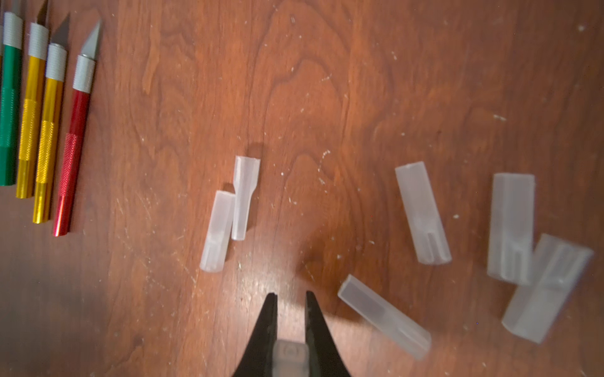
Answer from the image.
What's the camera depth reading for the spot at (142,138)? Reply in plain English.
The range from the camera to the spot at (142,138) is 13.3 cm.
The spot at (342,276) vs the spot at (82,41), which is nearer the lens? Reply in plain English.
Depth-wise, of the spot at (342,276) and the spot at (82,41), the nearer is the spot at (342,276).
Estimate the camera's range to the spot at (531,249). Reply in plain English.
The spot at (531,249) lies at roughly 8.8 cm from the camera.
